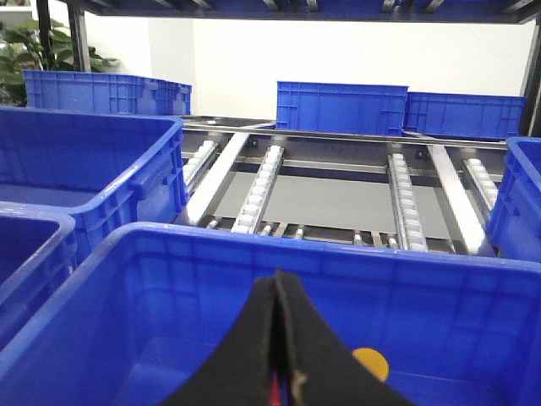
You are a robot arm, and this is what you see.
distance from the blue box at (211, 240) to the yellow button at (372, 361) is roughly 0.19m
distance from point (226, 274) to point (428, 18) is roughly 1.87m
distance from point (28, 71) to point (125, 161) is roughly 1.03m
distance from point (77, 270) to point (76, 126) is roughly 0.47m
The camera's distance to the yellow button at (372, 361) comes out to 0.39m.
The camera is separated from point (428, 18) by 1.90m.
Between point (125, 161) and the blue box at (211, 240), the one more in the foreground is the blue box at (211, 240).
